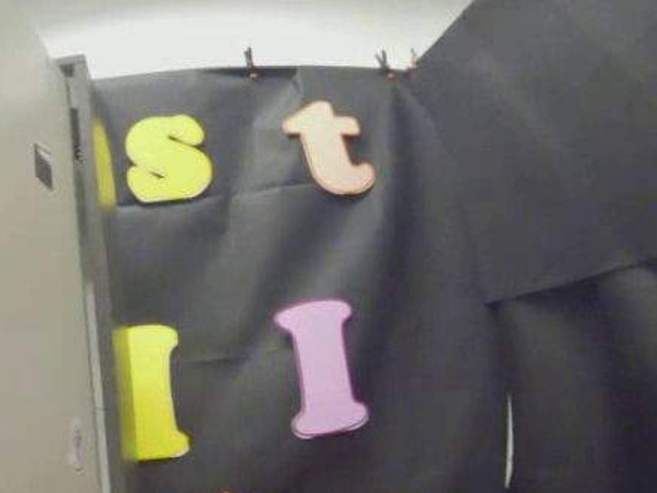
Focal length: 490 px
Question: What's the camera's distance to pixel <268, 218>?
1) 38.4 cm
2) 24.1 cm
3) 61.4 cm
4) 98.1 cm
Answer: 4

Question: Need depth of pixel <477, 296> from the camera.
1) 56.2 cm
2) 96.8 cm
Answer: 2

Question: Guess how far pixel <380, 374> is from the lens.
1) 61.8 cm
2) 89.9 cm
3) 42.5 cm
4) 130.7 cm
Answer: 2

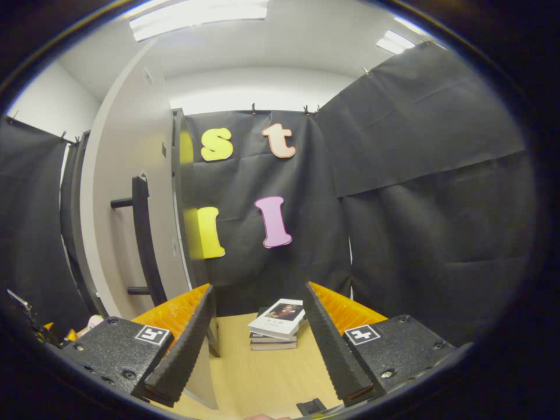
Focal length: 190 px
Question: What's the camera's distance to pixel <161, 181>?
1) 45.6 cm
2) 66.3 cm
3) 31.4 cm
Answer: 3

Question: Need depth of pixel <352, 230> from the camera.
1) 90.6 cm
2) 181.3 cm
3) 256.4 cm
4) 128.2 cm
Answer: 1

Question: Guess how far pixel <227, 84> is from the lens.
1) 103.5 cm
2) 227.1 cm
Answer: 1

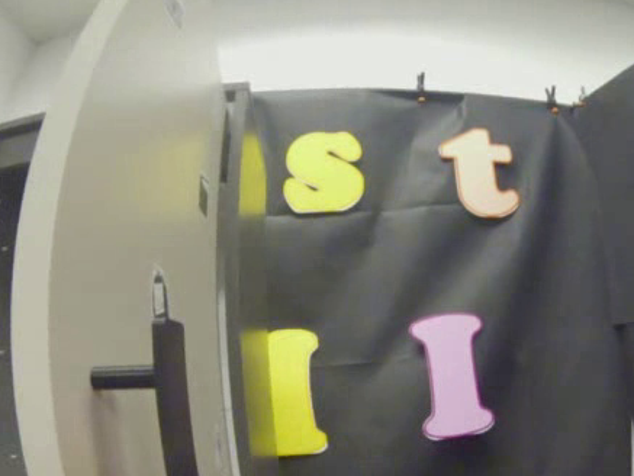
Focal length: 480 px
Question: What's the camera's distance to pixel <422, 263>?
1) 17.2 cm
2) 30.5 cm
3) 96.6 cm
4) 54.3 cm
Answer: 3

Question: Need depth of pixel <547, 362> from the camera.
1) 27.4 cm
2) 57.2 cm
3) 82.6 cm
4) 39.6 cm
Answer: 3

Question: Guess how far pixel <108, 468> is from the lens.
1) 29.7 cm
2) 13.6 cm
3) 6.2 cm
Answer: 2

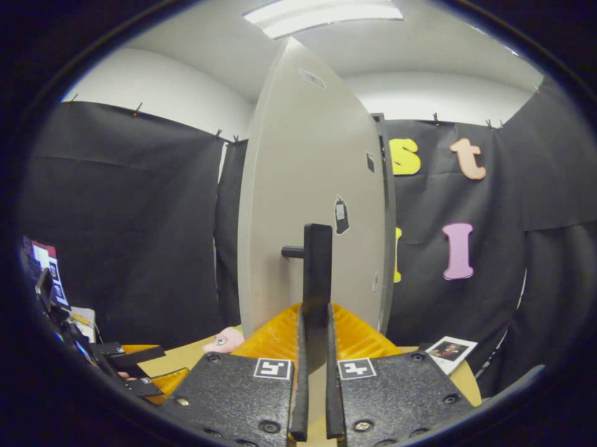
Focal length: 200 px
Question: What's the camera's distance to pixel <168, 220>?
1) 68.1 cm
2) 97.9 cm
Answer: 1

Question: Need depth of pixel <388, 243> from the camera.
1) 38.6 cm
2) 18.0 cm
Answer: 1

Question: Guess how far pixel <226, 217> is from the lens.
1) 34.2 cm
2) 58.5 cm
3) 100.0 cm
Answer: 3

